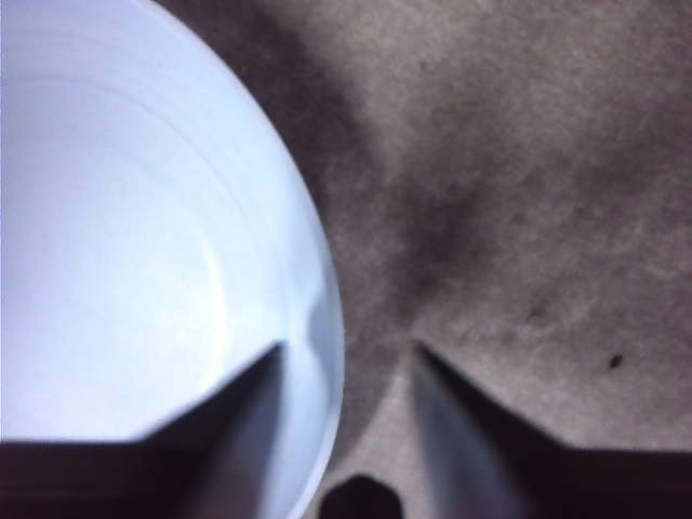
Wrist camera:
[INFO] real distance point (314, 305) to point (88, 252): 78 millimetres.
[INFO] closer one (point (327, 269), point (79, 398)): Point (327, 269).
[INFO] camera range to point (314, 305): 135 millimetres.
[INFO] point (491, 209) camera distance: 128 millimetres.
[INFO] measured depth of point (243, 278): 146 millimetres.
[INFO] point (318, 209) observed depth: 138 millimetres.
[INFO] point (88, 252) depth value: 156 millimetres.
